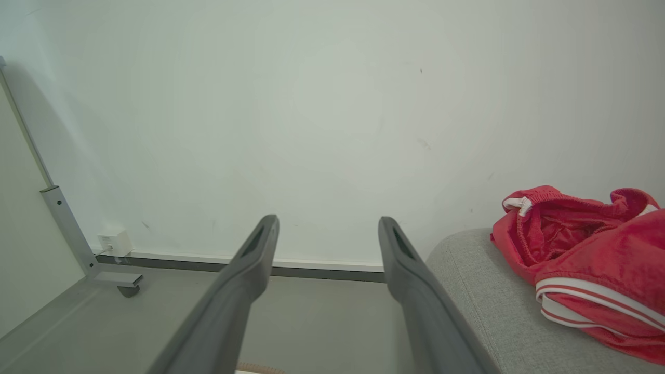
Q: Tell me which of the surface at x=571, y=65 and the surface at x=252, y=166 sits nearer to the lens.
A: The surface at x=571, y=65.
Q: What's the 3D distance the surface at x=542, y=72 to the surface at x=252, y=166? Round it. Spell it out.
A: Seventy centimetres.
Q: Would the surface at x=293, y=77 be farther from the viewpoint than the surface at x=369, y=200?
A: No.
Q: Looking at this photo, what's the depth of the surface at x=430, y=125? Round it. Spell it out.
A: Fifty-nine centimetres.
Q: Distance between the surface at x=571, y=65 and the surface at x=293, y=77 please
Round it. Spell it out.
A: Fifty-eight centimetres.
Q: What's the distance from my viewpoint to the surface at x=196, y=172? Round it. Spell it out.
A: Seventy-five centimetres.
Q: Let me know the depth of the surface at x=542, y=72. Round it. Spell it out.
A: Fifty-one centimetres.
